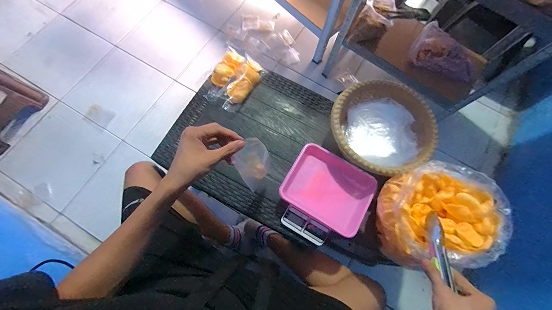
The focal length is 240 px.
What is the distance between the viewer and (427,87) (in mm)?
1080

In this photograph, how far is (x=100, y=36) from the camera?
147.0cm

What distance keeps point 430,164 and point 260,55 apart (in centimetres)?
112.2

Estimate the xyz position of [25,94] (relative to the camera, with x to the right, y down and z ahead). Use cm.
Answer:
(-126.0, -30.7, 120.7)

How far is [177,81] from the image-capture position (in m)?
1.30

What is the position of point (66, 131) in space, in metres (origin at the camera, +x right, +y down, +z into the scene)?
(-1.074, -0.119, 1.233)

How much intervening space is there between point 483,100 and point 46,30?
260.4cm

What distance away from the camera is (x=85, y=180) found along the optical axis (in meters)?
1.14

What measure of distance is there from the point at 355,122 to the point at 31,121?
152.6 cm

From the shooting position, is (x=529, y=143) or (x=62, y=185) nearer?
(x=62, y=185)

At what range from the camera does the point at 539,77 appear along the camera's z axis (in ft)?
4.22

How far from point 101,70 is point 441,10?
1893mm

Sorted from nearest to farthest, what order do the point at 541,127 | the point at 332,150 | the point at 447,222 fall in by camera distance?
1. the point at 447,222
2. the point at 332,150
3. the point at 541,127

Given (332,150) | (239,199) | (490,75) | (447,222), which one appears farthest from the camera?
(490,75)

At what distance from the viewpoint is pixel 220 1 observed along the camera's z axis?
5.843ft

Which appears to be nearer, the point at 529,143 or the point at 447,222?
the point at 447,222

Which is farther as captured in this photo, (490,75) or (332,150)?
(490,75)

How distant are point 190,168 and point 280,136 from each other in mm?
412

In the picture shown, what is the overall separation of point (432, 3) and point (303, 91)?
148.4 centimetres

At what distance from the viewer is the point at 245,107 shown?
0.77 m

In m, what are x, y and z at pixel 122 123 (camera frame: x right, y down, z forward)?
(-0.824, -0.171, 1.289)

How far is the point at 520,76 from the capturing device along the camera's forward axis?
130.4 cm

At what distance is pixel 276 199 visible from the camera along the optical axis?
0.69 m
